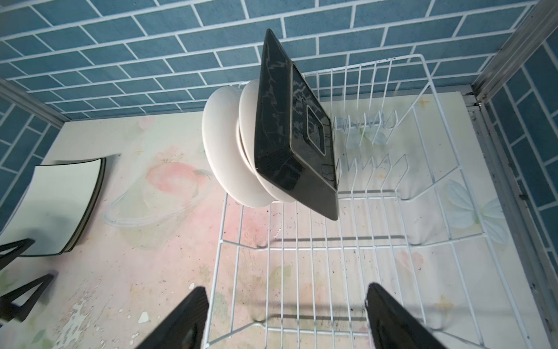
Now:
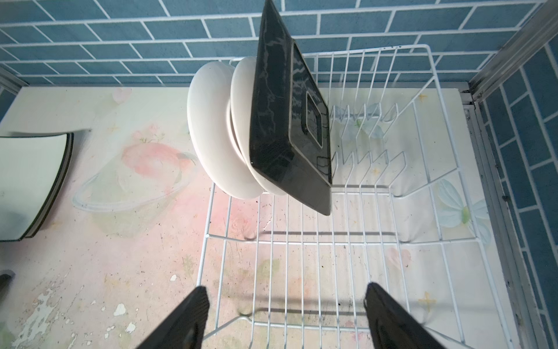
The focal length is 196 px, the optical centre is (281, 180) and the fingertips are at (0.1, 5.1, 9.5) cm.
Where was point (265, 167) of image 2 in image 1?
[271, 175]
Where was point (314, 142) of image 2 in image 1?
[317, 151]
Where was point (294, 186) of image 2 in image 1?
[300, 192]
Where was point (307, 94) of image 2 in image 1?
[308, 108]
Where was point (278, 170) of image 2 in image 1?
[284, 178]
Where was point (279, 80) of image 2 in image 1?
[281, 98]
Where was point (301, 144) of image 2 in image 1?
[304, 153]
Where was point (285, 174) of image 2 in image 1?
[290, 182]
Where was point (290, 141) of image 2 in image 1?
[292, 151]
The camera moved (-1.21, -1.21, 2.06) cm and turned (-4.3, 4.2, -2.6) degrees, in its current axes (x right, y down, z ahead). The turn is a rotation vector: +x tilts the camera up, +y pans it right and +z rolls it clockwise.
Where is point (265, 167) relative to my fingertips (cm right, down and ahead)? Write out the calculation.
Match in image 1: (271, 175)
Lens distortion: small
Corrected for the turn = (271, 175) rotated by (4.3, -4.2, 2.6) degrees = (257, 159)
Shift in x = 257 − 265 = -8 px, too small to triangulate
Estimated depth ≈ 17.8 cm
Right of the camera = (x − centre x) × depth / focal length = (265 − 281) × 17.8 / 196 = -1.5 cm
Down from the camera = (y − centre y) × depth / focal length = (167 − 180) × 17.8 / 196 = -1.2 cm
Offset = (right, down, depth) − fingertips = (-1.5, -1.2, 17.8) − (0.1, 5.1, 9.5) = (-1.6, -6.3, 8.3) cm
If I closed now, would that point be between the fingertips? no
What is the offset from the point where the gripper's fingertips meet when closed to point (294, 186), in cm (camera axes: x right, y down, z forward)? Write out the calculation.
Match in image 1: (300, 192)
Lens distortion: small
Corrected for the turn = (300, 192) rotated by (4.3, -4.2, 2.6) degrees = (285, 178)
Shift in x = 285 − 294 = -9 px, too small to triangulate
Estimated depth ≈ 22.2 cm
Right of the camera = (x − centre x) × depth / focal length = (294 − 281) × 22.2 / 196 = 1.5 cm
Down from the camera = (y − centre y) × depth / focal length = (186 − 180) × 22.2 / 196 = 0.7 cm
Offset = (right, down, depth) − fingertips = (1.5, 0.7, 22.2) − (0.1, 5.1, 9.5) = (1.4, -4.4, 12.7) cm
If I closed now, would that point be between the fingertips? no
